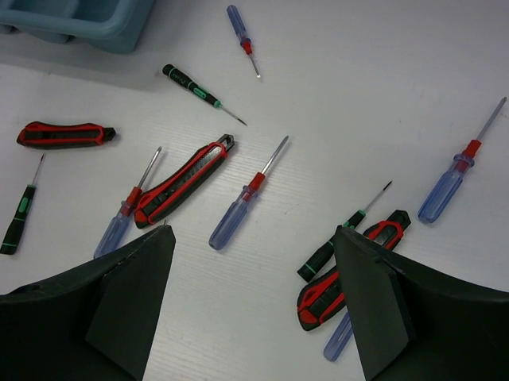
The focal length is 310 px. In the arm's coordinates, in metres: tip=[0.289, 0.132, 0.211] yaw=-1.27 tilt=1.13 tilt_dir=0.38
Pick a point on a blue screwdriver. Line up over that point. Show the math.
Blue screwdriver: at (451, 178)
Where the gripper would land: (289, 256)
Gap right in the picture ~ 0.172 m
Gap up in the picture ~ 0.075 m
Picture right, in the arm's axes = (cos(yaw), sin(yaw)) = (cos(-1.27), sin(-1.27)) = (0.296, -0.955)
Picture up, in the arm's axes = (-sin(yaw), cos(yaw)) = (0.955, 0.296)
Move = gap right * picture right + gap up * picture up = 0.172 * (0.296, -0.955) + 0.075 * (0.955, 0.296) = (0.123, -0.142) m
Goal = tip + move = (0.289, 0.132) + (0.123, -0.142) = (0.412, -0.010) m
Distance to move = sqrt(0.123**2 + (-0.142)**2) = 0.188 m
Lined up to begin with (within 0.02 m)? 0.188 >= 0.02, so no
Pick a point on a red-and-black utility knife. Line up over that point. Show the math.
Red-and-black utility knife: at (163, 198)
Where the gripper would land: (289, 256)
Gap right in the picture ~ -0.147 m
Gap up in the picture ~ 0.070 m
Picture right, in the arm's axes = (cos(yaw), sin(yaw)) = (cos(-1.27), sin(-1.27)) = (0.296, -0.955)
Picture up, in the arm's axes = (-sin(yaw), cos(yaw)) = (0.955, 0.296)
Move = gap right * picture right + gap up * picture up = -0.147 * (0.296, -0.955) + 0.070 * (0.955, 0.296) = (0.023, 0.161) m
Goal = tip + move = (0.289, 0.132) + (0.023, 0.161) = (0.312, 0.293) m
Distance to move = sqrt(0.023**2 + 0.161**2) = 0.163 m
Lined up to begin with (within 0.02 m)? 0.163 >= 0.02, so no
